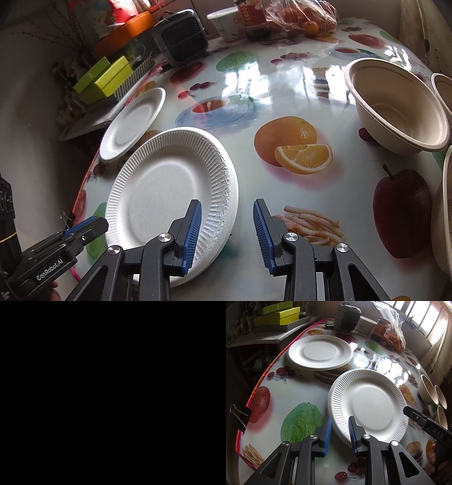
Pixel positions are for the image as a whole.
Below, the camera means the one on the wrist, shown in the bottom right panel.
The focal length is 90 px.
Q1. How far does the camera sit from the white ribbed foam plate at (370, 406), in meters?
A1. 0.170 meters

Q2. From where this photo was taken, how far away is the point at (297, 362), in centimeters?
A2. 18.0 centimeters

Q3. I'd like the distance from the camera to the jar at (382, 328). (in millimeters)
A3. 338 millimeters

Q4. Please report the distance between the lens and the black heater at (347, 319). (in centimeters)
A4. 29.5 centimeters

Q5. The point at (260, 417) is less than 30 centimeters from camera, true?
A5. Yes

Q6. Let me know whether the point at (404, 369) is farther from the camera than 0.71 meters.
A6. No

